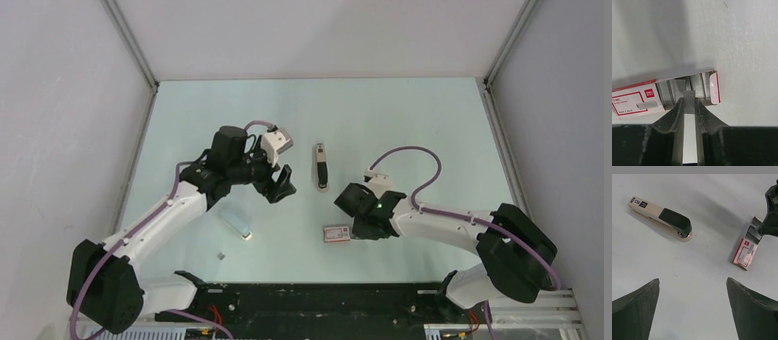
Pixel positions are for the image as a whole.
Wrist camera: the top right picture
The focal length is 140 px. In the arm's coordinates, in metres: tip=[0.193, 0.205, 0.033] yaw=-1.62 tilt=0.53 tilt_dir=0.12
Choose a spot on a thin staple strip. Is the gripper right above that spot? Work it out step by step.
Thin staple strip: pixel (689, 94)
Going straight down, the gripper lands at: (689, 101)
Offset right in the picture ~ 0.000 m
Offset up in the picture ~ 0.007 m
Picture right, in the arm's axes = (cos(yaw), sin(yaw)) = (cos(-1.62), sin(-1.62)) = (-0.049, -0.999)
Picture up, in the arm's axes = (-sin(yaw), cos(yaw)) = (0.999, -0.049)
Move = offset right * picture right + offset up * picture up = 0.000 * (-0.049, -0.999) + 0.007 * (0.999, -0.049) = (0.007, 0.000) m
New position = tip + move = (0.193, 0.205) + (0.007, 0.000) = (0.200, 0.205) m
Distance to move = sqrt(0.007**2 + 0.000**2) = 0.007 m
Lined up (within 0.02 m)? 0.007 < 0.02, so yes
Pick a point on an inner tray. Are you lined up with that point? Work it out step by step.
Inner tray: pixel (700, 85)
Going straight down, the gripper lands at: (689, 101)
Offset right in the picture ~ 0.011 m
Offset up in the picture ~ 0.012 m
Picture right, in the arm's axes = (cos(yaw), sin(yaw)) = (cos(-1.62), sin(-1.62)) = (-0.049, -0.999)
Picture up, in the arm's axes = (-sin(yaw), cos(yaw)) = (0.999, -0.049)
Move = offset right * picture right + offset up * picture up = 0.011 * (-0.049, -0.999) + 0.012 * (0.999, -0.049) = (0.011, -0.012) m
New position = tip + move = (0.193, 0.205) + (0.011, -0.012) = (0.204, 0.193) m
Distance to move = sqrt(0.011**2 + (-0.012)**2) = 0.016 m
Lined up (within 0.02 m)? 0.016 < 0.02, so yes
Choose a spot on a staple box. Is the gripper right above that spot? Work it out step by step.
Staple box: pixel (634, 100)
Going straight down, the gripper lands at: (689, 101)
Offset right in the picture ~ -0.065 m
Offset up in the picture ~ -0.004 m
Picture right, in the arm's axes = (cos(yaw), sin(yaw)) = (cos(-1.62), sin(-1.62)) = (-0.049, -0.999)
Picture up, in the arm's axes = (-sin(yaw), cos(yaw)) = (0.999, -0.049)
Move = offset right * picture right + offset up * picture up = -0.065 * (-0.049, -0.999) + (-0.004) * (0.999, -0.049) = (-0.001, 0.065) m
New position = tip + move = (0.193, 0.205) + (-0.001, 0.065) = (0.192, 0.270) m
Distance to move = sqrt((-0.001)**2 + 0.065**2) = 0.065 m
Lined up (within 0.02 m)? 0.065 >= 0.02, so no
